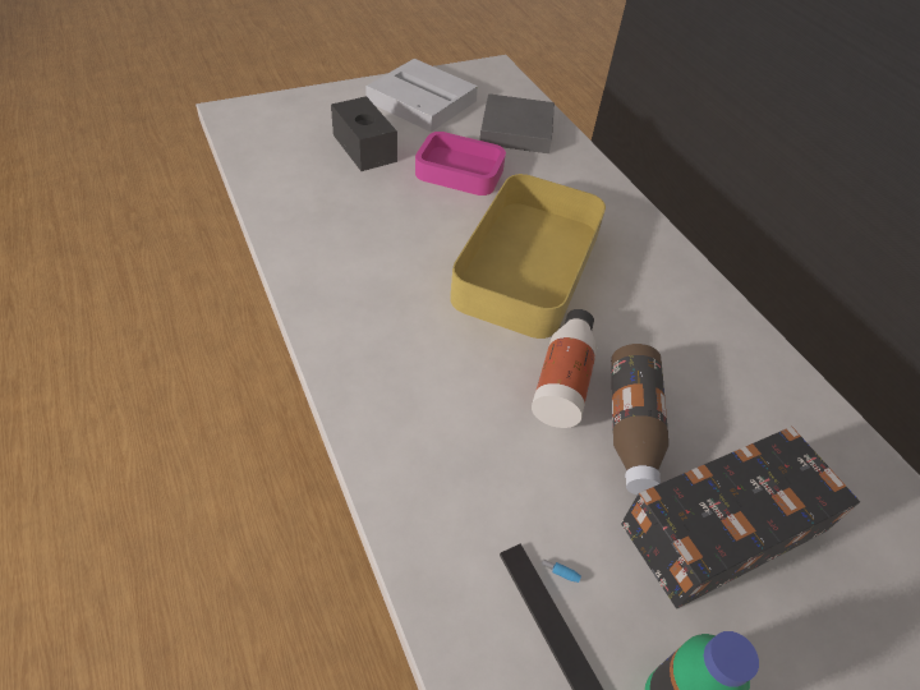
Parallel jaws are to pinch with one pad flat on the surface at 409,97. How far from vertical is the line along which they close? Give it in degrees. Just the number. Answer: 1
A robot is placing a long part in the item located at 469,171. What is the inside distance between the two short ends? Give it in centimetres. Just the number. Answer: 9.7
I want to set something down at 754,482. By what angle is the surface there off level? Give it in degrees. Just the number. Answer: 0
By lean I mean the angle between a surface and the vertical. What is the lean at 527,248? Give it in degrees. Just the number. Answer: 90
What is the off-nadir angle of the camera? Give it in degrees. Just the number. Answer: 40
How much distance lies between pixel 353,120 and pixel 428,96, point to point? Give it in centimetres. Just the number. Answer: 15.5
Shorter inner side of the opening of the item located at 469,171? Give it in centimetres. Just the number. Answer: 6.8
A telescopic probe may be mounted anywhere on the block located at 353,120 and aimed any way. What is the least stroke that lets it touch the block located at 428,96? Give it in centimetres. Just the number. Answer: 5.2
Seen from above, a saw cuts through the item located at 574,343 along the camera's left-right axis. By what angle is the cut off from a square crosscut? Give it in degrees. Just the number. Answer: 12
